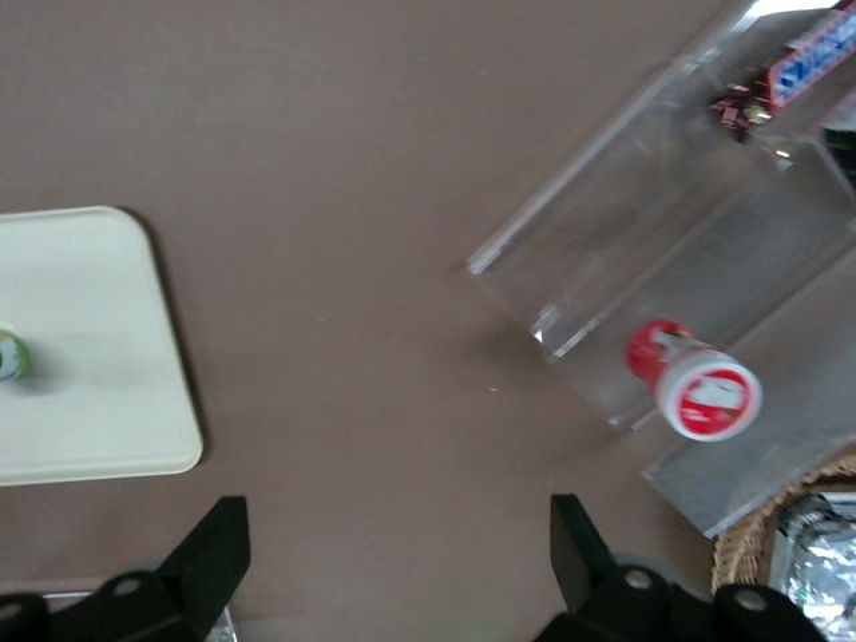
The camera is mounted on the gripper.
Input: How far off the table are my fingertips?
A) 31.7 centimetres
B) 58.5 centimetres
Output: A
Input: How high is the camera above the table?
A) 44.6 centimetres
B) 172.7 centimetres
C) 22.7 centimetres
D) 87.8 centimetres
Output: A
